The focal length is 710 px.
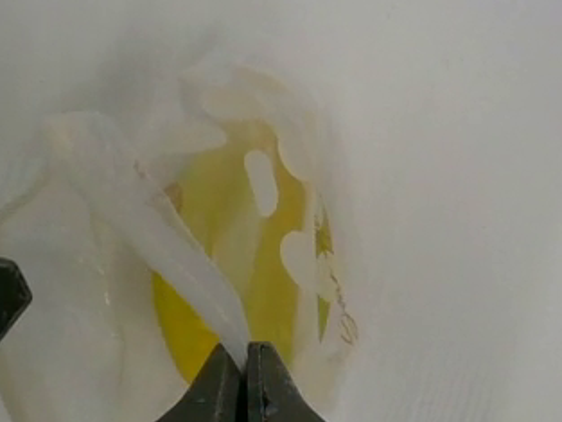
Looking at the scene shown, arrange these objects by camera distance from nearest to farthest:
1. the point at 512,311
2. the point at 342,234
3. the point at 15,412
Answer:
the point at 15,412
the point at 342,234
the point at 512,311

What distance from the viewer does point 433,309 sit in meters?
0.295

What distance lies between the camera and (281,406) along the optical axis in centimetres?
10.6

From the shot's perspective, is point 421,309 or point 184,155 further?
point 421,309

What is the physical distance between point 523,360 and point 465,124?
4.16 inches

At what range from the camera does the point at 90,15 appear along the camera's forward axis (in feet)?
0.845

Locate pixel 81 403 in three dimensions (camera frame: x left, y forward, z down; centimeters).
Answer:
(7.2, 24.8, 7.0)

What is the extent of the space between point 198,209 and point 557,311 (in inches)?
6.74

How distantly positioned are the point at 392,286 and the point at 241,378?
175 mm

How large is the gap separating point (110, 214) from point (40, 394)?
0.225 feet

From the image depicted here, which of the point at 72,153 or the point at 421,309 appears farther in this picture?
the point at 421,309

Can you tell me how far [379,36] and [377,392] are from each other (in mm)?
145

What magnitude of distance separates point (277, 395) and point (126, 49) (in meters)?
0.182

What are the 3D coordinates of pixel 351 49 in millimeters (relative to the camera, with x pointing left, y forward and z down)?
(-28, 289, -65)

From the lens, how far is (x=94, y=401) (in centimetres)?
25.0

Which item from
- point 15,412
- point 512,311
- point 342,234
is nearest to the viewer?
point 15,412

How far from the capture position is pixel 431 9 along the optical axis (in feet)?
0.991

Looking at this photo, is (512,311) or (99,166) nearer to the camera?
(99,166)

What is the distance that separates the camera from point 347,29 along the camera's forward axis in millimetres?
289

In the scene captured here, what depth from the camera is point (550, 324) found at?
0.313 meters

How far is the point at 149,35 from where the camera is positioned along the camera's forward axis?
26.4 cm

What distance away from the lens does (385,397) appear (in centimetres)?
28.6

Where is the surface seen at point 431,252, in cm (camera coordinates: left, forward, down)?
(-6.3, 29.6, 1.8)
